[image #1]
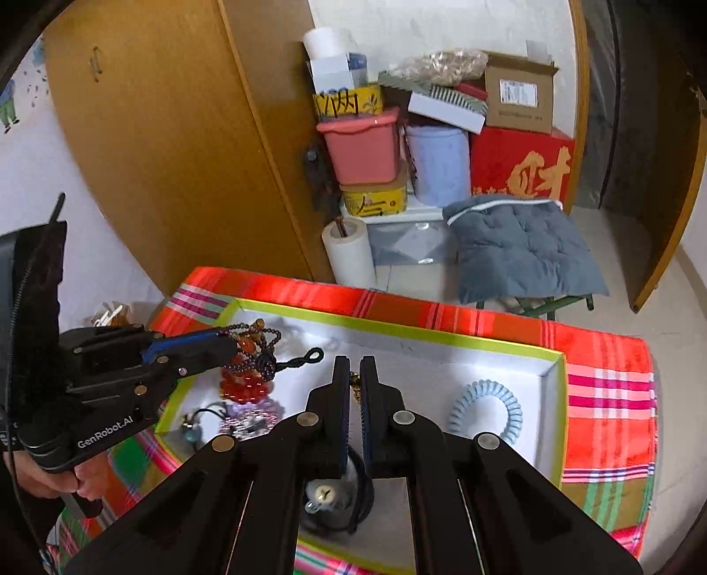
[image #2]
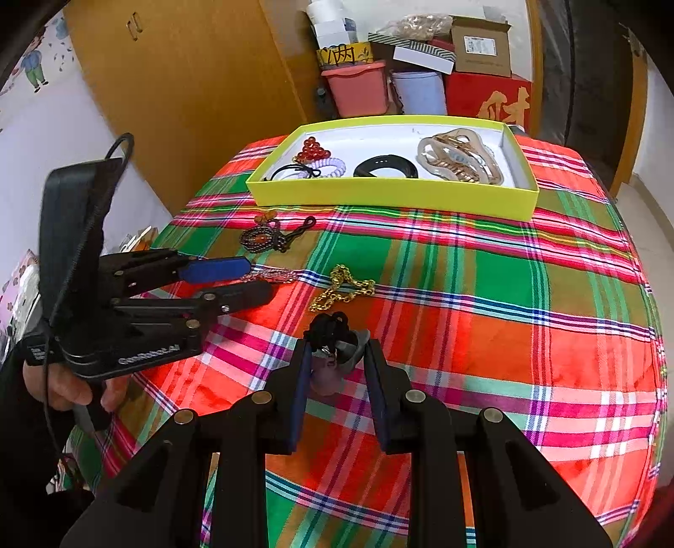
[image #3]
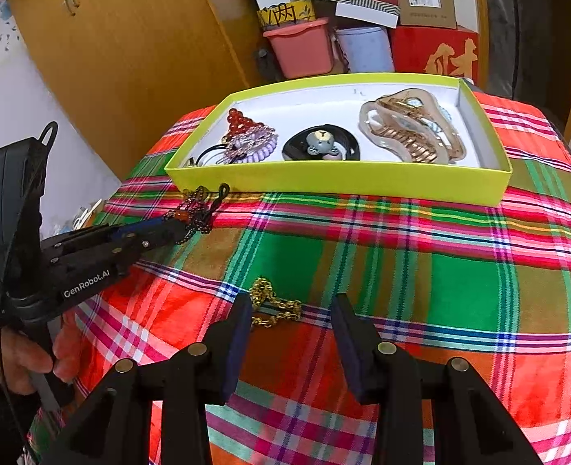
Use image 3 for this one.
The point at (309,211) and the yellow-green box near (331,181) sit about 26 mm from each other.
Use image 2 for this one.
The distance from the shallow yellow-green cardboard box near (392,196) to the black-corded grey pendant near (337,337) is 141 mm.
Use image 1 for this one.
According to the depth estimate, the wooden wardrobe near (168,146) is 476 mm from the camera.
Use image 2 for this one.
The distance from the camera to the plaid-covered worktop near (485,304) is 145 mm.
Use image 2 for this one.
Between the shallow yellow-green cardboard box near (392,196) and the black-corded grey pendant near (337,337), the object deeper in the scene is the shallow yellow-green cardboard box.
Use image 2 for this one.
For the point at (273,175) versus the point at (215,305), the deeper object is the point at (273,175).
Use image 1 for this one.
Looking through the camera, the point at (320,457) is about 67 mm away.
